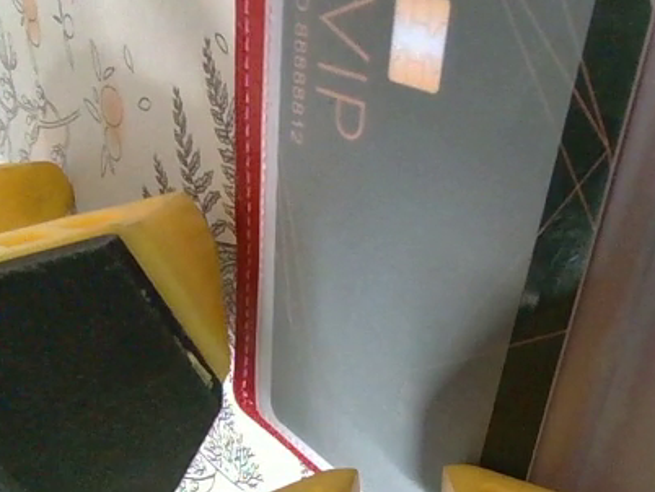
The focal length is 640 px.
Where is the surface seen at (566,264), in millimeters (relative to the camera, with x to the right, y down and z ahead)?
(30, 2, 77)

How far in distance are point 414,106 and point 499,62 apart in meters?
0.016

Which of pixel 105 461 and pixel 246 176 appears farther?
pixel 246 176

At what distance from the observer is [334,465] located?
0.420 ft

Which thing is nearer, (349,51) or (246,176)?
(349,51)

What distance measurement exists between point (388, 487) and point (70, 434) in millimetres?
54

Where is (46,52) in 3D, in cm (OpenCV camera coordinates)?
(-8.4, -5.8, 20.1)

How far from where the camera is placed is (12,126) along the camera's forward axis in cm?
24.2

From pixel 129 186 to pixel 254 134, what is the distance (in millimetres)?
65

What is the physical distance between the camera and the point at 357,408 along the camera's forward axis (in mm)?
117

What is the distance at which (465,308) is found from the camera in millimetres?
91

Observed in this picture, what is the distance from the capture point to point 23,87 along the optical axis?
0.224 metres

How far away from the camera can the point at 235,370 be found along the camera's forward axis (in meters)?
0.150

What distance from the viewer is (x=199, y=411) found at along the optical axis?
0.365 feet

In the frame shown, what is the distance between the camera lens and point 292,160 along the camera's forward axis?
11.7cm

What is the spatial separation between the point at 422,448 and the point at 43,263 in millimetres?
64

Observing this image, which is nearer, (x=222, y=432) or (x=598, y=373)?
(x=598, y=373)
